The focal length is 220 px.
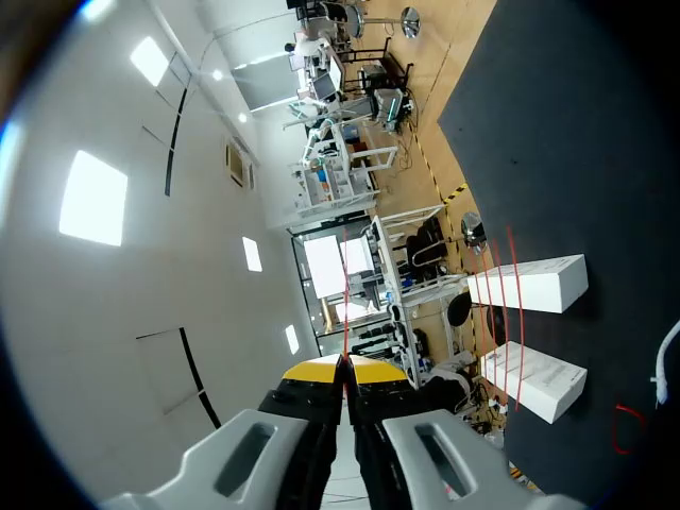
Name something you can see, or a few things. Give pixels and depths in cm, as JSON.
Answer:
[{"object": "tape", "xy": [455, 193], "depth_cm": 180.2}]

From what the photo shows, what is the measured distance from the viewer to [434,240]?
59.67 inches

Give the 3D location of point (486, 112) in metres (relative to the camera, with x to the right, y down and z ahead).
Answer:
(0.316, -0.332, 0.346)

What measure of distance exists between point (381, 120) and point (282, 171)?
321.3 cm

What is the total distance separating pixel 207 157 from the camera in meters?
2.49

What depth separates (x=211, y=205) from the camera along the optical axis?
2537 millimetres

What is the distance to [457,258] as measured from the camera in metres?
2.10

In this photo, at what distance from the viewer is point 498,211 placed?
437 mm

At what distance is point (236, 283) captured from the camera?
9.429ft

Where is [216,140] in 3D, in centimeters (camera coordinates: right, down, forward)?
(-205.3, -189.3, 275.3)

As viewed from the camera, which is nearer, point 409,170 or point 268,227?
point 409,170

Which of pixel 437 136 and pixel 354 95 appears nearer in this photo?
pixel 437 136

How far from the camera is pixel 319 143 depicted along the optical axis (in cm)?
502.6

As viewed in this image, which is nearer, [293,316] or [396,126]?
[396,126]

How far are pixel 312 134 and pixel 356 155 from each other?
678 mm

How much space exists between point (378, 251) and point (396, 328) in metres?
0.77

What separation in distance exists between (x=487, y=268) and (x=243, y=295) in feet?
10.06

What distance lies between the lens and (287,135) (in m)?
4.87
